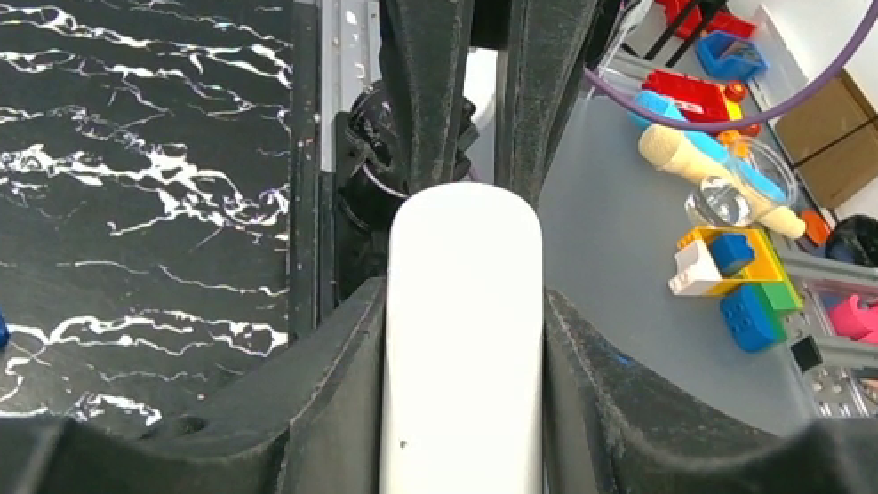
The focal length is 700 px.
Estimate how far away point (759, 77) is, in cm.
274.9
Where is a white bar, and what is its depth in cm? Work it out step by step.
Position in the image: (462, 475)
Edges: (382, 408), (540, 409)
Span in the image = sqrt((540 - 382)^2 + (409 - 408)^2) = 158 px
Real span: about 2.7 cm
Distance = focal length * real span / span in the image = 700 * 2.7 / 158 = 12.0 cm
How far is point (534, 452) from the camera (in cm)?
11.5
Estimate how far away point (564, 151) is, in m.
0.748
